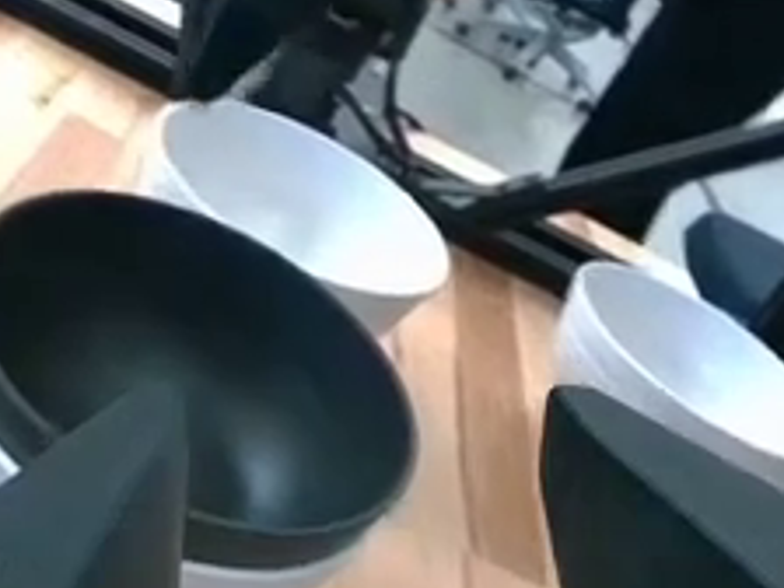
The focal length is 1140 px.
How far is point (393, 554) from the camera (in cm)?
46.4
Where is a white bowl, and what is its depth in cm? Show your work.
Position in the image: (239, 166)
Edge pixels: (162, 120), (438, 287)
Apparent size = √((438 - 162)² + (287 - 120)²) = 323 px
Actual size ≈ 15.1 cm
Distance = focal length · actual size / apparent size = 1140 · 15.1 / 323 = 53.3 cm
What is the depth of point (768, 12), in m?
1.546
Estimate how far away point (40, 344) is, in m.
0.364
